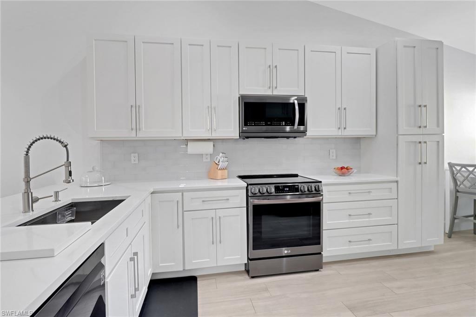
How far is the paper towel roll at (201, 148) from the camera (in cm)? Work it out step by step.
Edges: (187, 147), (213, 147)
Real span ≈ 30.3 cm
Span in pixels = 213 − 187 = 26 px
Focal length ≈ 270 px
Depth = focal length × real span ÷ span in pixels = 270 × 30.3 ÷ 26 = 314.7 cm
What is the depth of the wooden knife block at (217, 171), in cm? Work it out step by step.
Edges: (208, 171), (227, 171)
Real span ≈ 22.2 cm
Span in pixels = 227 − 208 = 19 px
Depth = focal length × real span ÷ span in pixels = 270 × 22.2 ÷ 19 = 315.5 cm
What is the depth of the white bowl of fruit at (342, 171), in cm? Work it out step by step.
Edges: (333, 171), (354, 171)
Real span ≈ 24.2 cm
Span in pixels = 354 − 333 = 21 px
Depth = focal length × real span ÷ span in pixels = 270 × 24.2 ÷ 21 = 311.1 cm
